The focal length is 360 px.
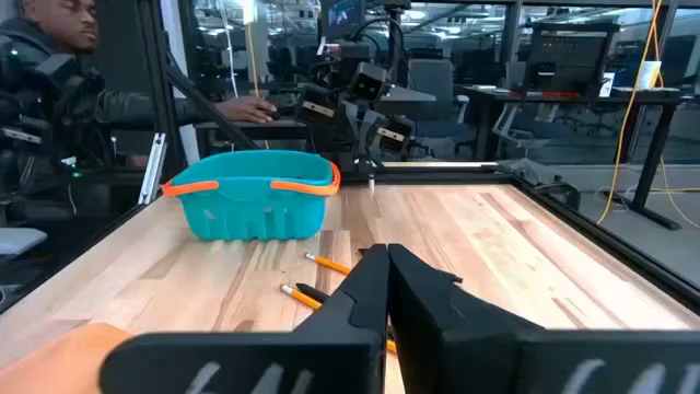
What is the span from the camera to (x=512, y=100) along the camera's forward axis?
2.279 meters

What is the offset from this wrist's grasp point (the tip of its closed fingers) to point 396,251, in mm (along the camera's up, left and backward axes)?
(4, -1, 11)

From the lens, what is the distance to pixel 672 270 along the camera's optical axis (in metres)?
0.428

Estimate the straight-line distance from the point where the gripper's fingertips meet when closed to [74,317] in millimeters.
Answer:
396

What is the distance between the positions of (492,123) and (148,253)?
3.267 meters

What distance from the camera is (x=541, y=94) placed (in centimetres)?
220.1

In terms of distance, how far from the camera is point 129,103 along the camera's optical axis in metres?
0.707

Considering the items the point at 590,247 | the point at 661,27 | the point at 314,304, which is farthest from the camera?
the point at 661,27

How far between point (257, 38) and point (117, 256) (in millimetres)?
3620

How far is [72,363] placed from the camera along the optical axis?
0.244m

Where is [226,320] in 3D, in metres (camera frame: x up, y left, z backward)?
(-0.124, 0.130, -0.358)

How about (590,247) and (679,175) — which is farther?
(679,175)

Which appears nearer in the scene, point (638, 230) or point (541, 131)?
point (638, 230)

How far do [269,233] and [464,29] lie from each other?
375.9 centimetres

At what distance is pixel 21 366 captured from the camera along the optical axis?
8.81 inches

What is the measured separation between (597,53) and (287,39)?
273.6 centimetres

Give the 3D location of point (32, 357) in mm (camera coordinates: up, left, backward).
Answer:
(-104, 211, -229)

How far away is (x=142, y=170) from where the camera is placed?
748mm

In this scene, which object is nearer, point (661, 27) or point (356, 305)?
point (356, 305)

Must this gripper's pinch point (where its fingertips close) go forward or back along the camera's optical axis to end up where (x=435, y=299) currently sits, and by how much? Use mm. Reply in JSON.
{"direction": "back", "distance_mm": 39}

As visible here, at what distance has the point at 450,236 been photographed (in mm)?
539

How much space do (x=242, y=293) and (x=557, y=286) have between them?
37.2cm

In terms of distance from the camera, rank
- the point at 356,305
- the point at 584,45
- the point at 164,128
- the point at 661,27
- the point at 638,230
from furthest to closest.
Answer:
the point at 661,27 > the point at 638,230 > the point at 584,45 > the point at 164,128 > the point at 356,305

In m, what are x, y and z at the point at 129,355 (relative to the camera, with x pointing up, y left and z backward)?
(-0.016, 0.022, -0.035)

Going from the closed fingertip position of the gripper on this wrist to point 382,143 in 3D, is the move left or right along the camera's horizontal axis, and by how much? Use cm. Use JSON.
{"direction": "right", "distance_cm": 3.6}

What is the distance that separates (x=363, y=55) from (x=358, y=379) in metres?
0.606

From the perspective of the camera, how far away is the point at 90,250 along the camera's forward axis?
478 millimetres
